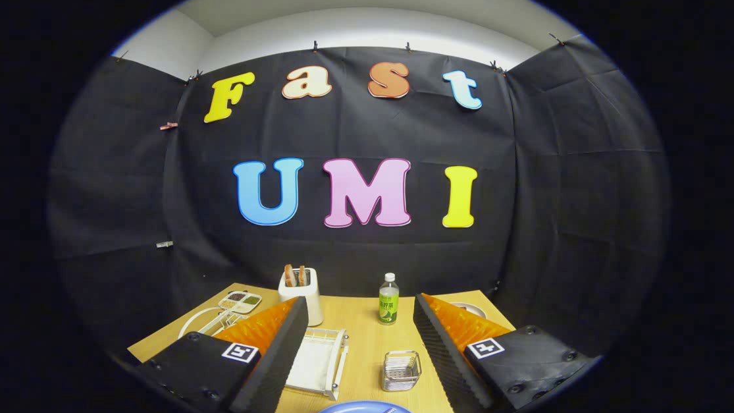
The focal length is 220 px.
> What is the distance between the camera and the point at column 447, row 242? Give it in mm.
~905 millimeters
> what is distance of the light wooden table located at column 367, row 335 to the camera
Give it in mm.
~547 millimeters
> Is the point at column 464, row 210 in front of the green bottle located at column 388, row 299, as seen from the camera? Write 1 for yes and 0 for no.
0
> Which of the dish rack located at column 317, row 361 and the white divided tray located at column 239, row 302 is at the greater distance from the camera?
the white divided tray
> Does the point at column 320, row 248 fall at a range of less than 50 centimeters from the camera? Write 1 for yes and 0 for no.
0
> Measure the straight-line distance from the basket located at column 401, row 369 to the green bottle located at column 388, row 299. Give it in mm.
~253 millimeters
